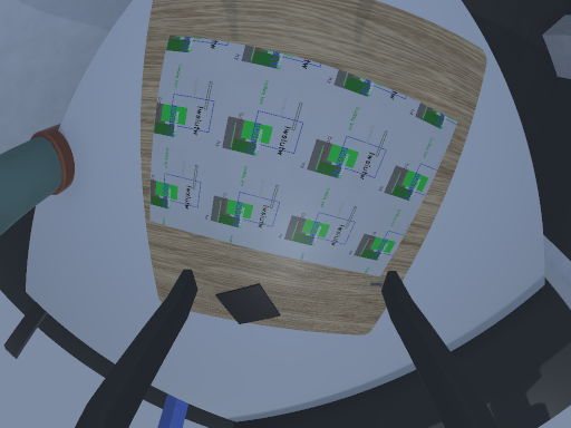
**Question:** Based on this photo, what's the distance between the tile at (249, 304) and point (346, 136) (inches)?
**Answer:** ~10.0 in

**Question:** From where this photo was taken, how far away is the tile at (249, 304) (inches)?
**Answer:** ~13.6 in

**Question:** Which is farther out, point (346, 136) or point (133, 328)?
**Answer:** point (133, 328)

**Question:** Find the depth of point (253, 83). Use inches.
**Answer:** ~8.3 in

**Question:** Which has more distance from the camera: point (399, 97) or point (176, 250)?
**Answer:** point (176, 250)

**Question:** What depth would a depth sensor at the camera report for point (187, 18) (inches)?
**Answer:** ~7.1 in

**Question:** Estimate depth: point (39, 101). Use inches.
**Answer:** ~15.2 in

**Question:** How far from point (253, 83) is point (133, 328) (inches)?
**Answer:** ~18.7 in

